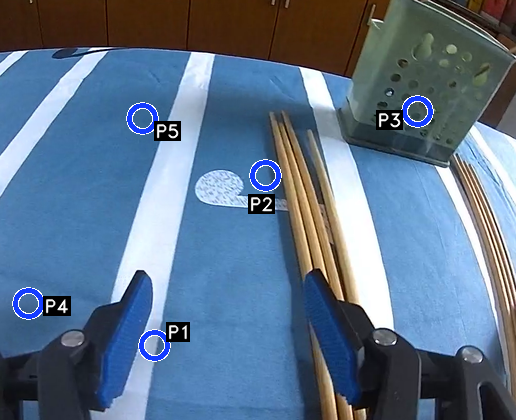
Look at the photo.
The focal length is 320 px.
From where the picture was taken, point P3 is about 0.250 metres away.
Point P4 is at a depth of 0.132 metres.
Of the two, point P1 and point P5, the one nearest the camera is point P1.
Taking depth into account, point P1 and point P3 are 0.271 metres apart.
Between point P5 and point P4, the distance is 0.176 metres.
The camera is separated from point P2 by 0.231 metres.
